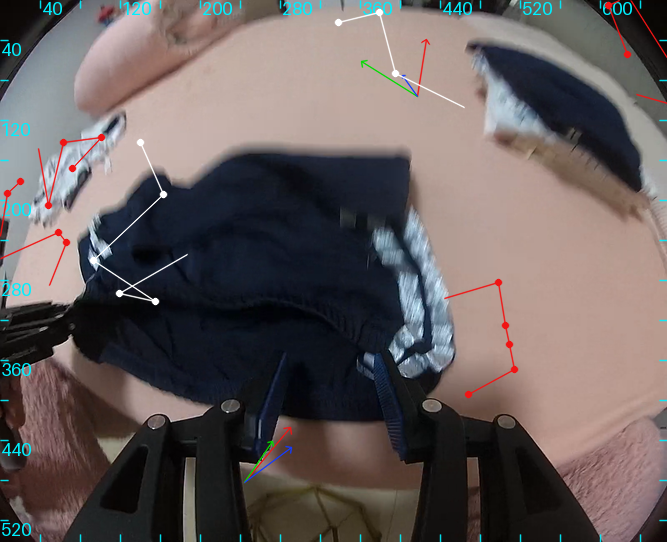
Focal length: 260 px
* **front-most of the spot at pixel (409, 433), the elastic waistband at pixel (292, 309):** the spot at pixel (409, 433)
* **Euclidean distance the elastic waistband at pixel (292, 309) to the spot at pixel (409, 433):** 10.0 centimeters
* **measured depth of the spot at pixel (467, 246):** 16.6 centimeters
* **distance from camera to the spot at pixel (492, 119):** 17.5 centimeters
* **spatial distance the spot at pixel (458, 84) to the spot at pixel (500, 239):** 28.1 centimeters
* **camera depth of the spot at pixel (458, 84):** 25.1 centimeters
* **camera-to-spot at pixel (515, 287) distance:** 15.0 centimeters
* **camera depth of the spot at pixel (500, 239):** 16.4 centimeters
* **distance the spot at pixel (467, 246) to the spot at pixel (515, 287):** 4.7 centimeters
